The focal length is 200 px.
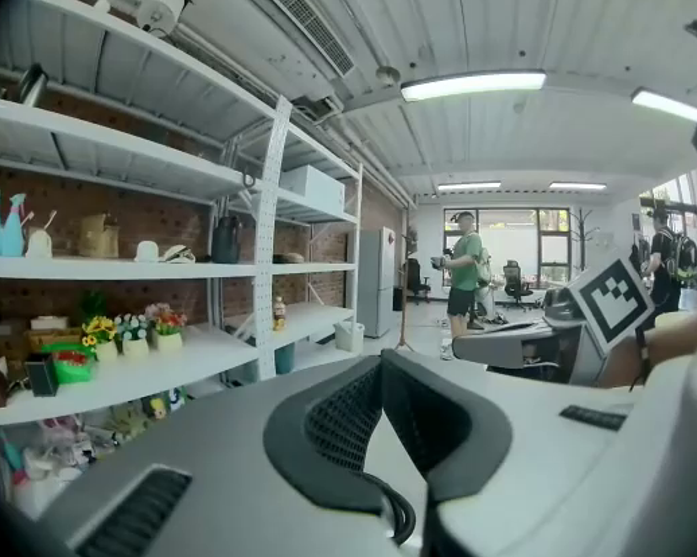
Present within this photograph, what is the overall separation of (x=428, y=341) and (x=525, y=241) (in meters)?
4.063

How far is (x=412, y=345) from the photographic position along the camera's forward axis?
97.80 inches

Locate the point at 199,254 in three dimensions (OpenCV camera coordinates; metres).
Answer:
(-1.037, -0.141, 1.280)

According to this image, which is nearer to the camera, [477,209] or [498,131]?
[498,131]

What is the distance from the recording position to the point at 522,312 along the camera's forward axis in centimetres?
342.5

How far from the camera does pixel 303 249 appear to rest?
2.164 meters

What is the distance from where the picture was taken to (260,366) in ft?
3.376

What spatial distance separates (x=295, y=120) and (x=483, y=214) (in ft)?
15.827

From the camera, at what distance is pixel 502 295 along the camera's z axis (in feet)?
13.837

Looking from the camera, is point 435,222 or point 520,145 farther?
point 435,222

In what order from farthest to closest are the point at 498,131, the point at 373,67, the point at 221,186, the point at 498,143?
the point at 498,143 > the point at 498,131 > the point at 373,67 > the point at 221,186

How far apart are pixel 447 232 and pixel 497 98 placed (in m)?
3.679

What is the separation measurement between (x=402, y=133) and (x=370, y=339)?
9.619 feet

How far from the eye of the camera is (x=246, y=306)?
65.23 inches

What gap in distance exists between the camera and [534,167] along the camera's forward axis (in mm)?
2237

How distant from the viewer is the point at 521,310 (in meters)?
3.629

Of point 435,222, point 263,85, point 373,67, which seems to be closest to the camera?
point 263,85

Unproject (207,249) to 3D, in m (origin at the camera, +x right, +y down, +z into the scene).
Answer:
(-0.987, -0.181, 1.301)

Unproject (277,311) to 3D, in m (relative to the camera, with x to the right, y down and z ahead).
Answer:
(-0.438, 0.207, 1.253)

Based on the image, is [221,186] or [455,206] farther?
[455,206]

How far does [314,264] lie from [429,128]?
2.437 m

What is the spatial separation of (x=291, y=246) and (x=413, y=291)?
387.8 centimetres

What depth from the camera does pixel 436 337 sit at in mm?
2717
